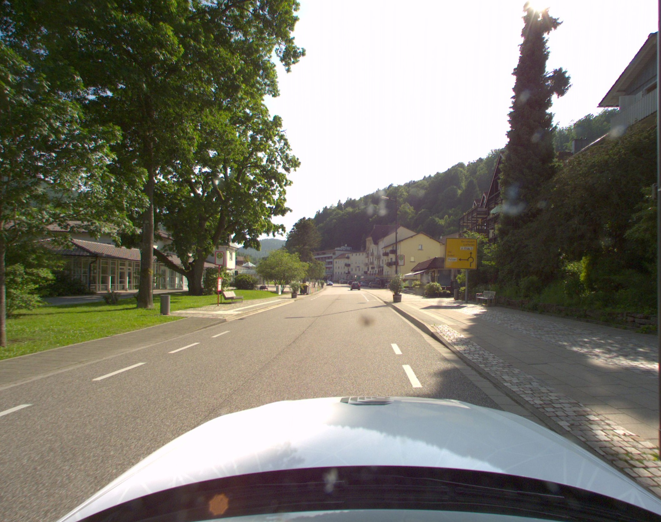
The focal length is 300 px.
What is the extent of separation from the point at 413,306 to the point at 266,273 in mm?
28379

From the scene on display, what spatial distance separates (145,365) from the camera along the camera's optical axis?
20.1ft

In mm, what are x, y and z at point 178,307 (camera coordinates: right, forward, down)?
(-7561, 16188, 2378)

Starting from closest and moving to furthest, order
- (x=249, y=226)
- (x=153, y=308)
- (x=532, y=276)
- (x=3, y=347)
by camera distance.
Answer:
1. (x=3, y=347)
2. (x=532, y=276)
3. (x=153, y=308)
4. (x=249, y=226)

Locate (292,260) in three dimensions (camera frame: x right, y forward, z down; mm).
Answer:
(-4771, 41699, 87)

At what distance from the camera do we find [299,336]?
8809mm

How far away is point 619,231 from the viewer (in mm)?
11249

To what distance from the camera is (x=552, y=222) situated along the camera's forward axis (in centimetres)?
1247

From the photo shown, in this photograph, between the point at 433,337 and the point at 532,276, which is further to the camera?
the point at 532,276

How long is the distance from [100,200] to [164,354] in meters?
4.56

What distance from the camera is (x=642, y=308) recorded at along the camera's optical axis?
7.98m

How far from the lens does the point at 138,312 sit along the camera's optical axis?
1393 centimetres

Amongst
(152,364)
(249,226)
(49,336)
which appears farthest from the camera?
(249,226)

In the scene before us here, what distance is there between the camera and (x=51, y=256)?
12.6m

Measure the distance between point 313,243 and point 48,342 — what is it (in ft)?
222

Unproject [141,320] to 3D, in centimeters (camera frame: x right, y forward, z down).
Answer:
(-664, 1152, 213)

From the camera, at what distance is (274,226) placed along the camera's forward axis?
3890 cm

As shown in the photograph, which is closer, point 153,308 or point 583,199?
point 583,199

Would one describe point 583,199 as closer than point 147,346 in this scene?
No

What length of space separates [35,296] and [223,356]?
885 cm

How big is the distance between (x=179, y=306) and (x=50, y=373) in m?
11.5

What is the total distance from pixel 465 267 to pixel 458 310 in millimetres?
6318

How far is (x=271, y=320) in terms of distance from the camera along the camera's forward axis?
13.0 meters
